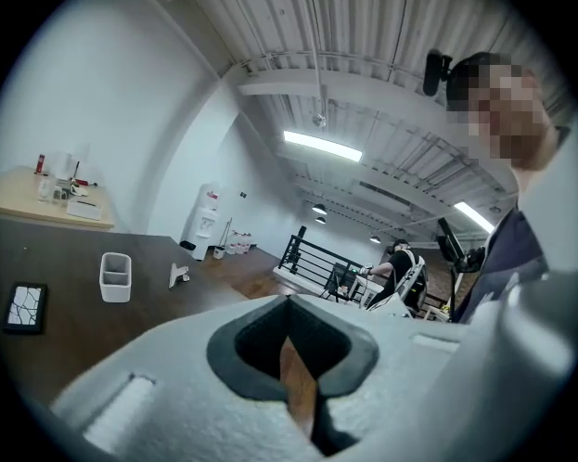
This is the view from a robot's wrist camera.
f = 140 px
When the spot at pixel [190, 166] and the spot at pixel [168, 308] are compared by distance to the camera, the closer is the spot at pixel [168, 308].
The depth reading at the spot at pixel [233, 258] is 2.9 metres.
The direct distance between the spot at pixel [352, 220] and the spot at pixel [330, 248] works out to 1.2 metres.
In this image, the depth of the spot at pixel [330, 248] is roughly 4.8 metres.
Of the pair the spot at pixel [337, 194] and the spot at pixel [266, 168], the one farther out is the spot at pixel [337, 194].
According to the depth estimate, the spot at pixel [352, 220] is 4.7 metres from the camera.
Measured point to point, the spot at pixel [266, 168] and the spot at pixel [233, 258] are 2.3 metres apart.
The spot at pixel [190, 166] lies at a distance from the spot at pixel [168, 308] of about 1.7 metres.
